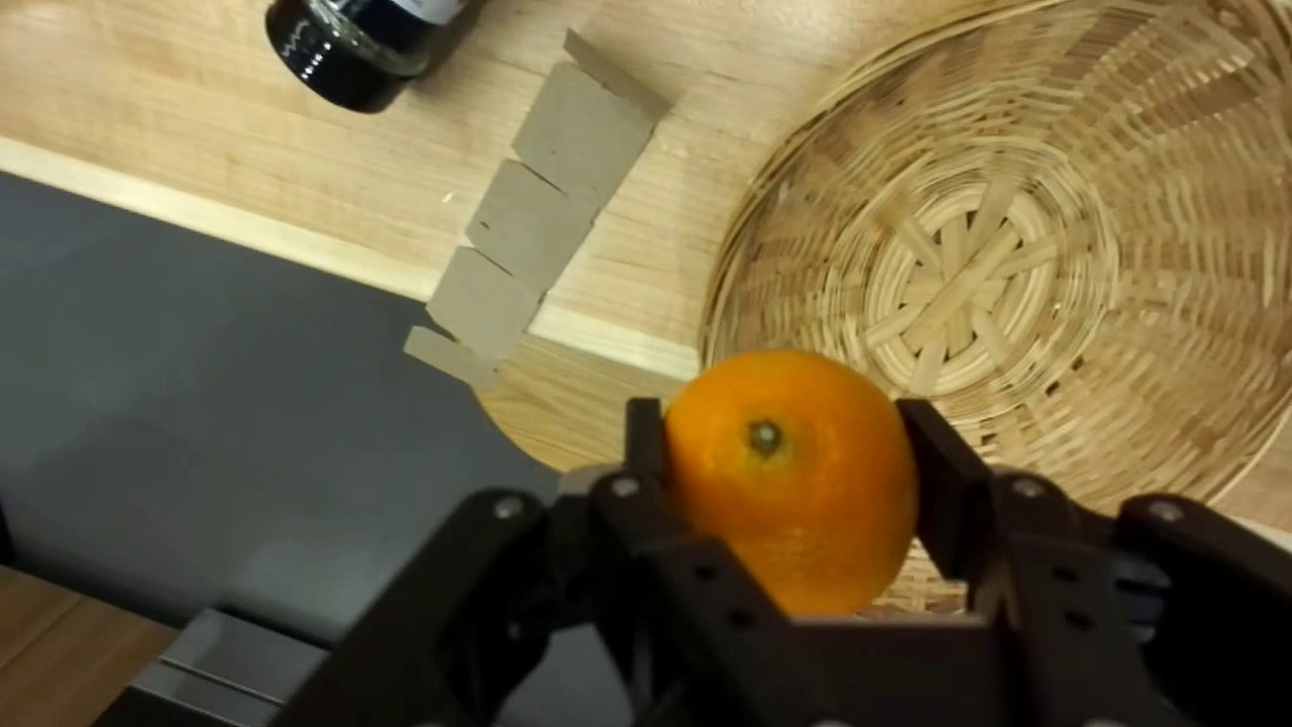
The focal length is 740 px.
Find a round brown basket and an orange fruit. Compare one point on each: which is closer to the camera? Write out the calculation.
Round brown basket: at (1011, 233), depth ≈ 26.8 cm
Orange fruit: at (791, 462), depth ≈ 13.8 cm
Comparison: 13.8 < 26.8
Closer to the camera: orange fruit
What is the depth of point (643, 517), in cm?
11.3
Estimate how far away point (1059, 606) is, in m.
0.088
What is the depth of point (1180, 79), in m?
0.212
